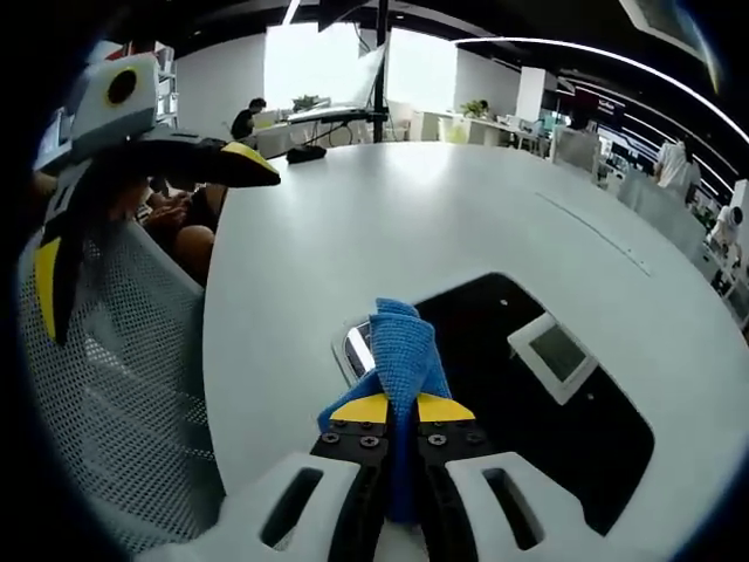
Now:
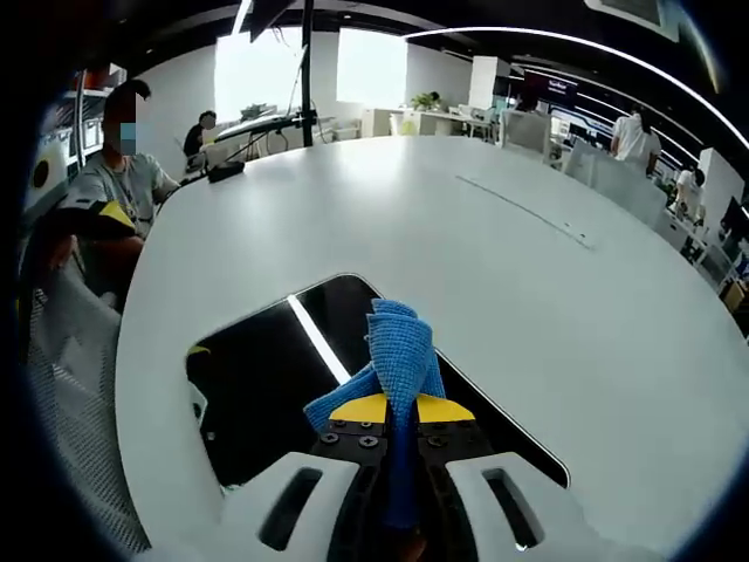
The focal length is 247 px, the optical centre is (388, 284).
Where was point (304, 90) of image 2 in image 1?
[379, 87]
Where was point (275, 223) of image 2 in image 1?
[396, 212]
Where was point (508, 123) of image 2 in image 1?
[560, 140]
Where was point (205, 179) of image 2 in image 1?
[282, 159]
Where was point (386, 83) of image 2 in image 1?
[435, 86]
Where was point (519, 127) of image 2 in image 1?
[570, 145]
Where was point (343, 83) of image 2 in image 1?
[393, 82]
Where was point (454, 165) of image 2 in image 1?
[530, 181]
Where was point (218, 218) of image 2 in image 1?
[319, 198]
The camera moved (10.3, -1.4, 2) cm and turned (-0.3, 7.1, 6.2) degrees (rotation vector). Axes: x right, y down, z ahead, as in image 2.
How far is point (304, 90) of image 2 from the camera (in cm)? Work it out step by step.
In image 1: (379, 87)
Lens distortion: too large to triangulate
Depth by eye ≈ 67.0 cm
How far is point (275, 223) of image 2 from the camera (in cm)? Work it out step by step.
In image 1: (396, 212)
Lens distortion: too large to triangulate
Depth by eye ≈ 27.6 cm
